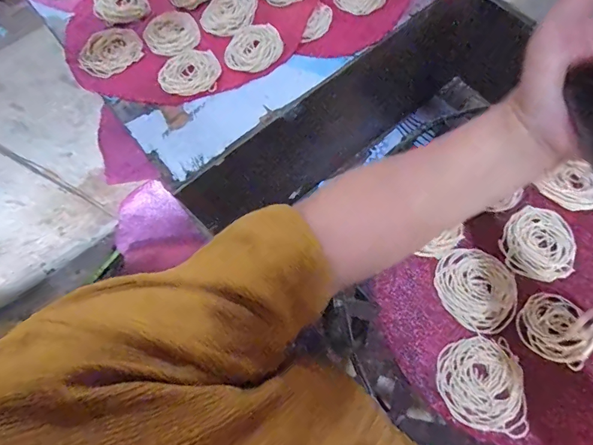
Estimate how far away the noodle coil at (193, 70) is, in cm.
50.3
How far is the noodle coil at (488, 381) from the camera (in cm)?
37.2
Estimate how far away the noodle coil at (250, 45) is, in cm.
51.2
